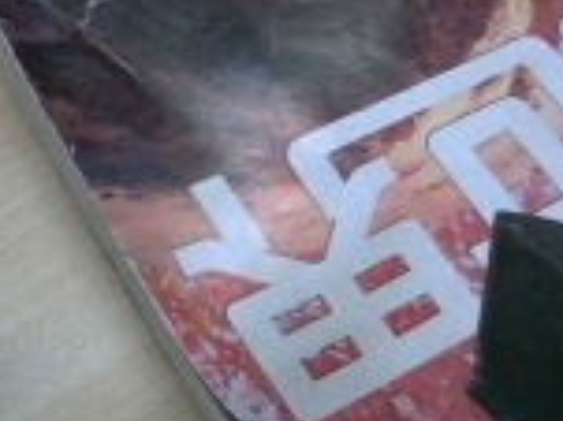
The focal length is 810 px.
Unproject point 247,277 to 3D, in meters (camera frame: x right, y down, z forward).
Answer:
(-0.006, 0.010, 0.127)

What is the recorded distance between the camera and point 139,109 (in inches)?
5.33

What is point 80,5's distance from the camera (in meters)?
0.142

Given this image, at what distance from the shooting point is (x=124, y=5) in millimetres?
144

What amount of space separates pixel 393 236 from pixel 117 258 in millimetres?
45

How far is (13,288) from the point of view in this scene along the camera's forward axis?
0.122 metres

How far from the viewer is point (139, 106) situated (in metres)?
0.136

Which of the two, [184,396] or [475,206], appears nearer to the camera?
[184,396]

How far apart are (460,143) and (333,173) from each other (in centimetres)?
2.4

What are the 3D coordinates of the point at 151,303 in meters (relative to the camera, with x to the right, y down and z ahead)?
(-0.020, 0.014, 0.120)

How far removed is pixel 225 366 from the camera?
0.117 metres

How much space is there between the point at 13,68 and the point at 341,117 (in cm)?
5.8

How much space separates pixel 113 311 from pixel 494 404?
57 millimetres

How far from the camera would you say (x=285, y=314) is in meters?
0.125

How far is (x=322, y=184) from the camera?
13.9 centimetres

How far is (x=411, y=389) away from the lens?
12.5 cm

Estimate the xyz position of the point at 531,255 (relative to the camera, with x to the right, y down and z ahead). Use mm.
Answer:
(25, 5, 91)

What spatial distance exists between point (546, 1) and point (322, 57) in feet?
0.156

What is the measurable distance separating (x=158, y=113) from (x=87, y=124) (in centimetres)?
1.2

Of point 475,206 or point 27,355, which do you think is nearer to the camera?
point 27,355
